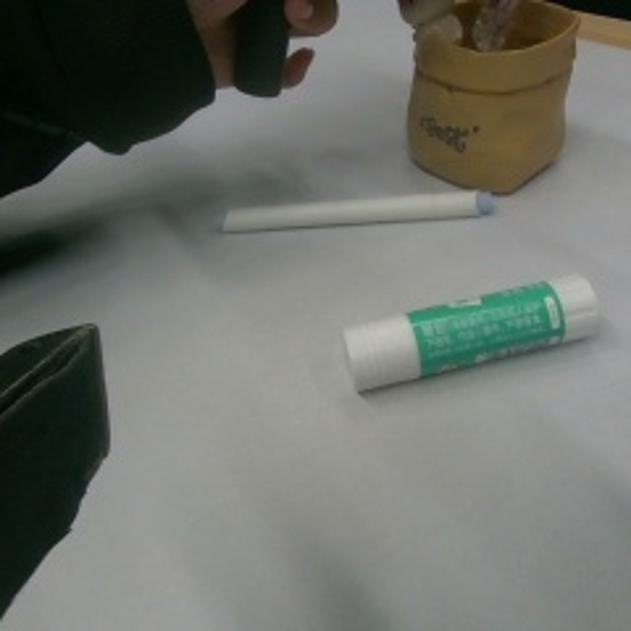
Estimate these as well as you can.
Prompt: To shrink the gap between the glue stick seen at column 474, row 329 and the white stick seen at column 356, row 209, which way in the picture should the glue stick seen at column 474, row 329 be slid, left or right?
Response: Left

Prompt: Which side of the tan cup seen at column 490, row 111, right or left from the camera's view, is farther from the white stick seen at column 356, row 209 for a hand to reach in?
Response: Right

Prompt: If you scatter-plot the objects' pixel coordinates on matplotlib's default y-up axes without inverting them, which of the glue stick seen at column 474, row 329 or the white stick seen at column 356, row 209 is plotted higher?
Response: The glue stick

